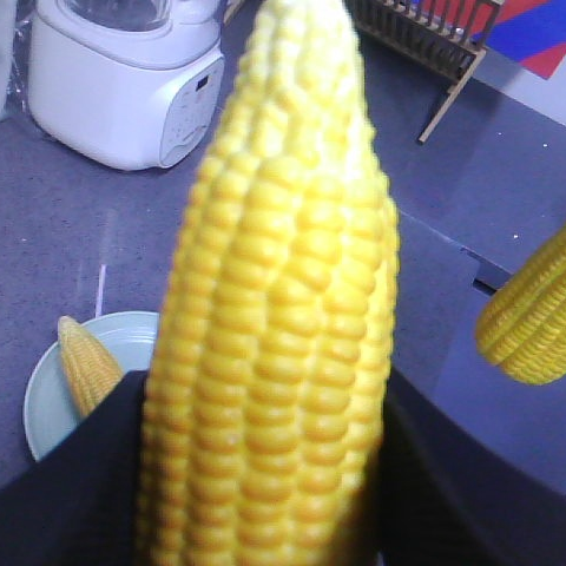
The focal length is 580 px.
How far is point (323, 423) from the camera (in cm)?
8.8
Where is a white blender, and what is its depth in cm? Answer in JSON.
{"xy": [125, 73], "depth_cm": 64.0}
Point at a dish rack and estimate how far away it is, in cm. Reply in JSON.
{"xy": [442, 34], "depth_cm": 101.6}
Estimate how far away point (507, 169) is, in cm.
105.7
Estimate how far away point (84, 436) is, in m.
0.089
